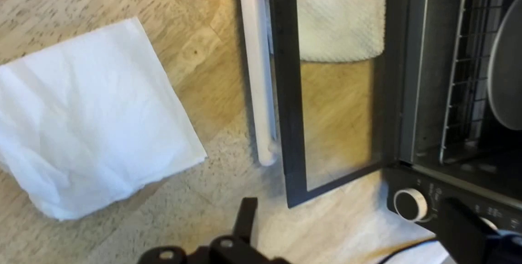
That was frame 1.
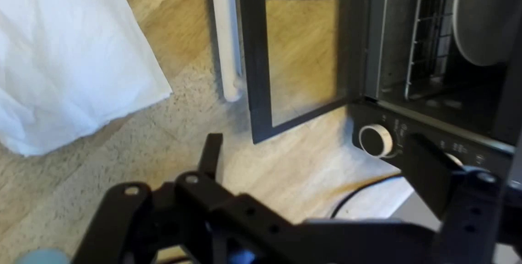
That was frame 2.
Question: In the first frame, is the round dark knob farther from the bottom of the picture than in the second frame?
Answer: No

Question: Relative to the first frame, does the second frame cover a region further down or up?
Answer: Down

